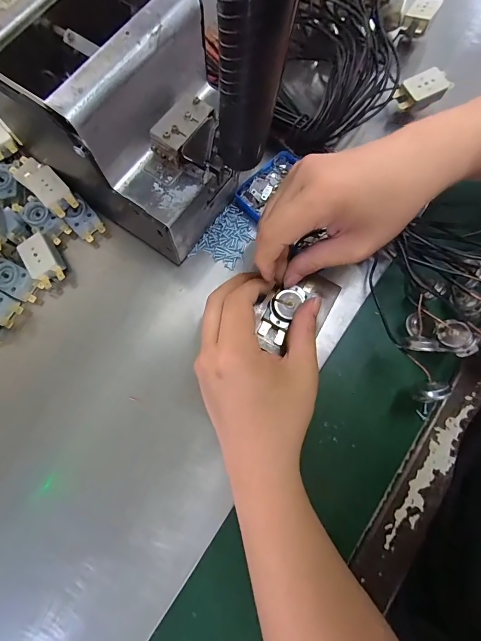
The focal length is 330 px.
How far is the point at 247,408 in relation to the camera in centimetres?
22.4

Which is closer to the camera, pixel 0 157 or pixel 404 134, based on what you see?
pixel 404 134

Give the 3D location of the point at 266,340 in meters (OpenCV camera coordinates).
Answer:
(0.019, 0.015, 0.269)

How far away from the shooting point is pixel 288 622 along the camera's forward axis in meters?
0.234

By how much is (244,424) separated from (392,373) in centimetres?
16.3

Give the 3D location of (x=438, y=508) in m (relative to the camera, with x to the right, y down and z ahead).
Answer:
(0.160, 0.152, 0.299)

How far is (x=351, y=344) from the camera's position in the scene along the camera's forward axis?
320mm

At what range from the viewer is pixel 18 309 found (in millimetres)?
284

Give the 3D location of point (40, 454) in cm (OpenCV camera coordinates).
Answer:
(-20.6, 13.5, 33.1)

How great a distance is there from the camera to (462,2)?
0.476 m

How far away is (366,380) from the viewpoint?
0.316 m

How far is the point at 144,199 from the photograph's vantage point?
0.230m

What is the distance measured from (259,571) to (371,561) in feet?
0.353

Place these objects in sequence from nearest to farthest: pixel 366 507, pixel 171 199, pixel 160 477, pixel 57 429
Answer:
pixel 171 199 < pixel 366 507 < pixel 57 429 < pixel 160 477

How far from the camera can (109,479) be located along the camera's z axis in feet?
1.186

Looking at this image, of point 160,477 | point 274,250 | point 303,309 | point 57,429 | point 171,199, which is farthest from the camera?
point 160,477

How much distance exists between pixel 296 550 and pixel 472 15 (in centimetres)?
75.6

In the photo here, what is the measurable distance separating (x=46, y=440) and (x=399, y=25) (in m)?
0.582

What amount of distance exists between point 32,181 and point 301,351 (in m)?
0.285

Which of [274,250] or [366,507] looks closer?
[274,250]

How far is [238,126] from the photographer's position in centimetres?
19.5

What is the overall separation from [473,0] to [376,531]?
27.99 inches

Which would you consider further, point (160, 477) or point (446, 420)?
point (160, 477)
